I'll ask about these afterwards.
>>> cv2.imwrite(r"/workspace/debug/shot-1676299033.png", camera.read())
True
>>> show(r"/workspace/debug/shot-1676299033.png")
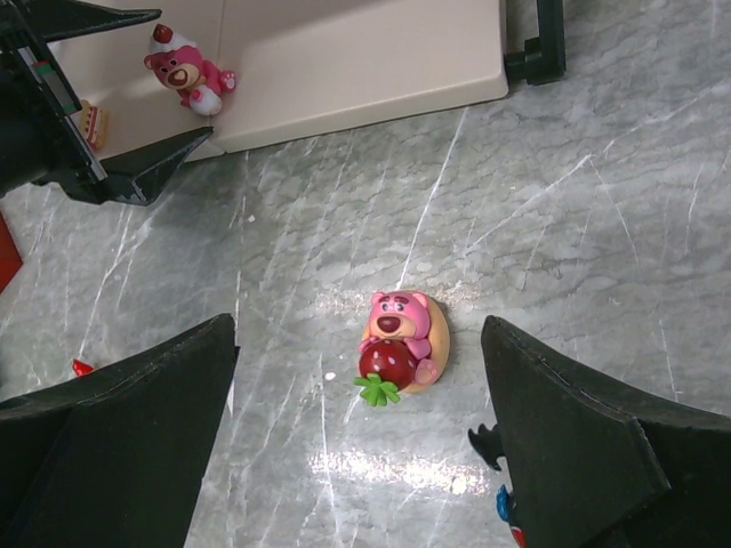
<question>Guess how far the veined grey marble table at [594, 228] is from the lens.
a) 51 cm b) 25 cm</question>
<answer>b</answer>
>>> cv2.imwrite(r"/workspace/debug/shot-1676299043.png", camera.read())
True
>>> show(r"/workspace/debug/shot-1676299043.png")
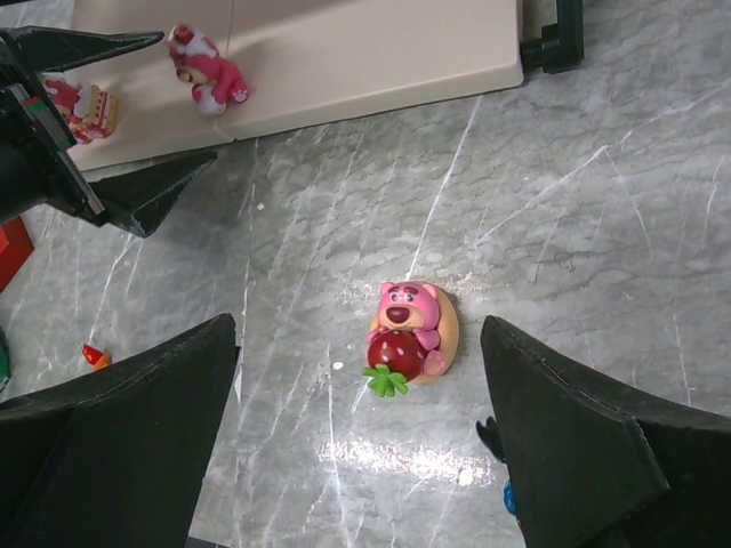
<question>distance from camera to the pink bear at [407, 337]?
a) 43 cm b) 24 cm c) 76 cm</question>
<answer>b</answer>
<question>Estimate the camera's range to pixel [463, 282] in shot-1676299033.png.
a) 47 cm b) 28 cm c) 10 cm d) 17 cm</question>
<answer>b</answer>
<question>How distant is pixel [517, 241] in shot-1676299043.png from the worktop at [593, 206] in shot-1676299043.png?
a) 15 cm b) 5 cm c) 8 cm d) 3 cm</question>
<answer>b</answer>
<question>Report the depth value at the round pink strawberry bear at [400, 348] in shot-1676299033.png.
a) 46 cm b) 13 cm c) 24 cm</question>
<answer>c</answer>
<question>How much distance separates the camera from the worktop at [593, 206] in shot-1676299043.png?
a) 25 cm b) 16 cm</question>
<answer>a</answer>
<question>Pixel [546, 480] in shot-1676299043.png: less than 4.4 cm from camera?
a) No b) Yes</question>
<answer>a</answer>
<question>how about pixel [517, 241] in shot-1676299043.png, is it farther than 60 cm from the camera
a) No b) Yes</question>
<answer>a</answer>
